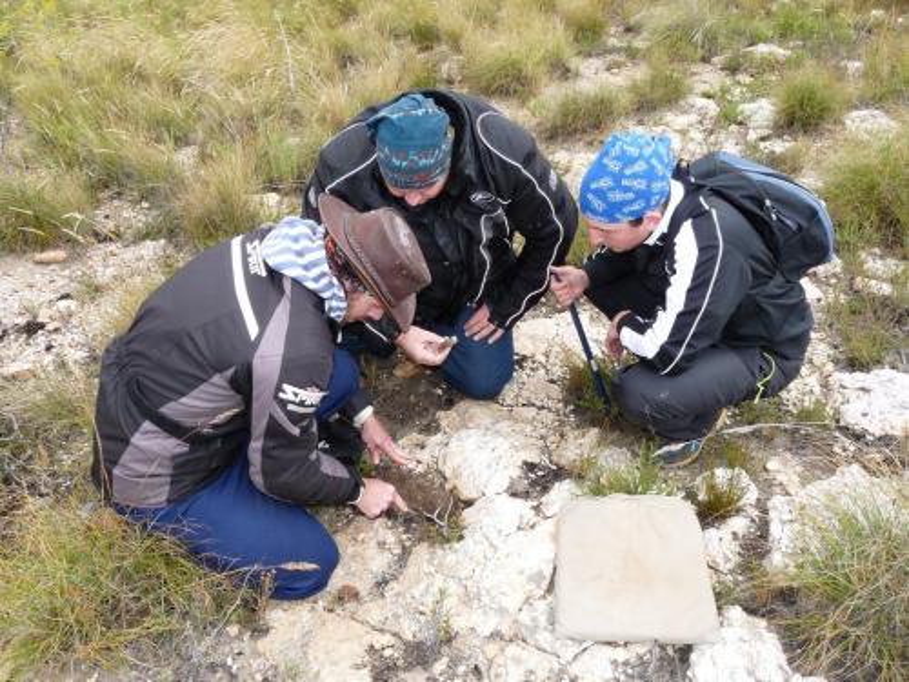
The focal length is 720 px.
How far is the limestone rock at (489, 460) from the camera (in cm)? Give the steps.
Opposite edges: (437, 461), (539, 460)
Physical size ≈ 39.1 cm
Apparent size = √((539 − 437)² + (461 − 460)²) = 102 px
Distance = focal length × physical size / apparent size = 720 × 39.1 / 102 = 276.0 cm
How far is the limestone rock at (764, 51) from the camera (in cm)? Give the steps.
Opposite edges: (744, 48), (790, 56)
Physical size ≈ 34.6 cm
Apparent size = √((790 − 744)² + (56 − 48)²) = 47 px
Distance = focal length × physical size / apparent size = 720 × 34.6 / 47 = 530.0 cm
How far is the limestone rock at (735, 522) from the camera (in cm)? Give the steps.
Opposite edges: (709, 471), (730, 577)
Physical size ≈ 35.9 cm
Apparent size = √((730 − 709)² + (577 − 471)²) = 108 px
Distance = focal length × physical size / apparent size = 720 × 35.9 / 108 = 239.3 cm
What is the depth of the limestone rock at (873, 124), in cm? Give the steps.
Opposite edges: (844, 128), (897, 121)
Physical size ≈ 32.3 cm
Apparent size = √((897 − 844)² + (128 − 121)²) = 53 px
Distance = focal length × physical size / apparent size = 720 × 32.3 / 53 = 438.8 cm
